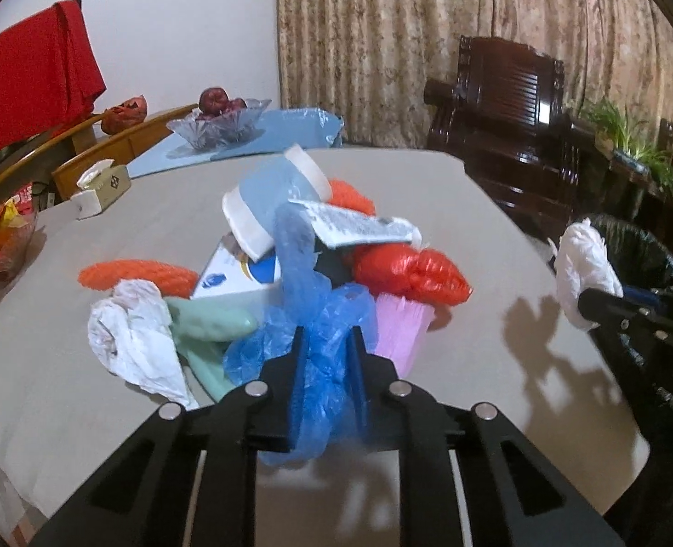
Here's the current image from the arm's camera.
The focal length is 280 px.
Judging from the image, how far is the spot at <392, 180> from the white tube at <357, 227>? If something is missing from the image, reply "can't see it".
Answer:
~9.4 inches.
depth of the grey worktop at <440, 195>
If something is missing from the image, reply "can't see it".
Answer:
~14.2 inches.
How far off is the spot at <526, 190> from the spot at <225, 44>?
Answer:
~86.2 inches.
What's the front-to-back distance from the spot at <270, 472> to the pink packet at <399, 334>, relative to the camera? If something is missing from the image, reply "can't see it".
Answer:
~1.5 inches.
